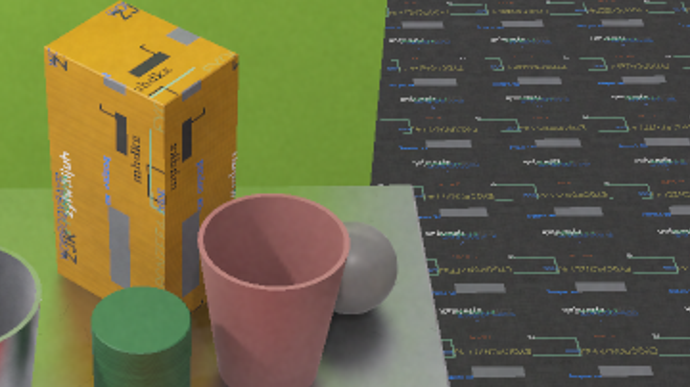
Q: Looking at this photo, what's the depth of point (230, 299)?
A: 94.6cm
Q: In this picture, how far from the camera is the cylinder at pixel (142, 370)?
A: 91.7cm
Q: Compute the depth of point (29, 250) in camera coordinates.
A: 109.3cm
